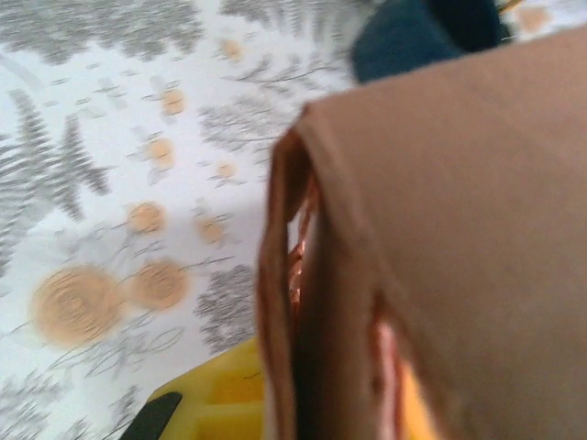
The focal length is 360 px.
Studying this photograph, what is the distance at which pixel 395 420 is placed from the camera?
58 mm

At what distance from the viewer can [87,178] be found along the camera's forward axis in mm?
199

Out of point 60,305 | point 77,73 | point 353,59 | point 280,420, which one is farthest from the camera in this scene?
point 353,59

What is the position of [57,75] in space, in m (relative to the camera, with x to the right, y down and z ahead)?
(-0.137, -0.083, 0.203)

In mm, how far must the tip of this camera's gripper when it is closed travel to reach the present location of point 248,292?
136

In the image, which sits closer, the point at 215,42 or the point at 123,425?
the point at 123,425

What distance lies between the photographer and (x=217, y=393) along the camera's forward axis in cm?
6.8

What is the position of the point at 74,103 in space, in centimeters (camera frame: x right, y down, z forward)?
(-12.8, -6.8, 20.4)

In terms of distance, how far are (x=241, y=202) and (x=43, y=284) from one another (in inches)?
4.61

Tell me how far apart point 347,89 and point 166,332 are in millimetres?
228

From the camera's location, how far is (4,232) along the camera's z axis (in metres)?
0.178

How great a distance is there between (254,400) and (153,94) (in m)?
0.208

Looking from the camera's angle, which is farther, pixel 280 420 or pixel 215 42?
pixel 215 42

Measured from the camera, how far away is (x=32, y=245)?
182 millimetres

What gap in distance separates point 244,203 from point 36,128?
0.122 metres

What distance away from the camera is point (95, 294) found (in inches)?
7.45

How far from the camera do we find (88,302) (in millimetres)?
187

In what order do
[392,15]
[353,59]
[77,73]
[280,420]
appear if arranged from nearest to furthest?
[280,420] < [77,73] < [392,15] < [353,59]

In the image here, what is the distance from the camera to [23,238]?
0.592 feet

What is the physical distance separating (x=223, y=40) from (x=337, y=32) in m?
0.106

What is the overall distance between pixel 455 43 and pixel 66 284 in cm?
32.5

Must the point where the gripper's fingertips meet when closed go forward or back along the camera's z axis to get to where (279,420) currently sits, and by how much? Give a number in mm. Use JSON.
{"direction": "back", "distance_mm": 38}

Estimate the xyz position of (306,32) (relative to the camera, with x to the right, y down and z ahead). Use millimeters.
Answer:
(8, -154, 290)

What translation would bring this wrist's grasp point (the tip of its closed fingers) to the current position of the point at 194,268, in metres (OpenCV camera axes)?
(-0.063, -0.006, 0.121)

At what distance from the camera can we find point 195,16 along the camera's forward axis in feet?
0.817

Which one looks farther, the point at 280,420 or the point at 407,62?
the point at 407,62

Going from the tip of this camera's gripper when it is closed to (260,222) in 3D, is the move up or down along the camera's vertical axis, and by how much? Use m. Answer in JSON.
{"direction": "up", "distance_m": 0.033}
